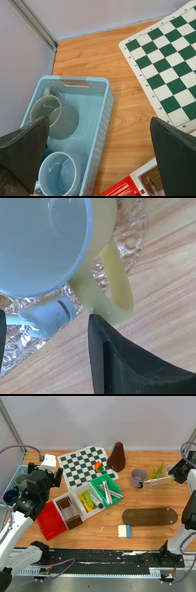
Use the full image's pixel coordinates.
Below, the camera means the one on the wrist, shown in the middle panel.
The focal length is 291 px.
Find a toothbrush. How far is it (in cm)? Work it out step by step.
Pixel: (47, 313)
Edges: (36, 303), (50, 337)
Span in the image = √((50 - 36)² + (337 - 303)²) = 37 px
Real span ≈ 1.8 cm
Depth = focal length · real span / span in the image = 291 · 1.8 / 37 = 14.2 cm
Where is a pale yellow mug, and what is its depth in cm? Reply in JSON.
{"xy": [20, 210], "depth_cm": 20.3}
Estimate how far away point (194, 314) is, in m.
0.224
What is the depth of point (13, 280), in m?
0.161
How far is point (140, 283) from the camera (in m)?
0.234
